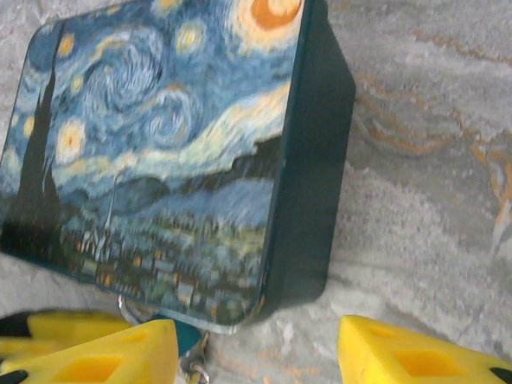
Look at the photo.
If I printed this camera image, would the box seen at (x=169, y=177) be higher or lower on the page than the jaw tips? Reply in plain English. The box seen at (x=169, y=177) is higher in the camera image.
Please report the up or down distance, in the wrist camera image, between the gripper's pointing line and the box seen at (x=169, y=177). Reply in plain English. Looks like 28 mm up.
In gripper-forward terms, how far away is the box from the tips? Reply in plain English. Roughly 48 mm ahead of the tips.
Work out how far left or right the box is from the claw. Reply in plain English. Around 32 mm to the left.
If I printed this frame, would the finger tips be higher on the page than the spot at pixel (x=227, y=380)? Yes.
